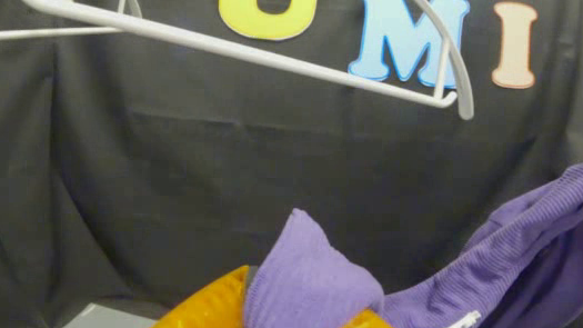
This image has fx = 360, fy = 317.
Q1. Which one is more distant from the lens: the surface at (87, 298) or the surface at (393, 155)?
A1. The surface at (87, 298), it's more distant.

Q2. Which one is deeper in the image, the surface at (211, 269) or the surface at (41, 152)?
A2. That would be the surface at (211, 269).

Q3. depth of the surface at (68, 149)
[millimeters] No need to be exact.
A3. Roughly 984 millimeters from the viewpoint.

Q4. Find the depth of the surface at (390, 169). [millimeters] No need to be exact.
A4. The camera is 1012 millimeters from the surface at (390, 169).

Q5. Let me know the depth of the surface at (200, 142). [millimeters] No need to be exact.
A5. It's about 986 millimeters away.

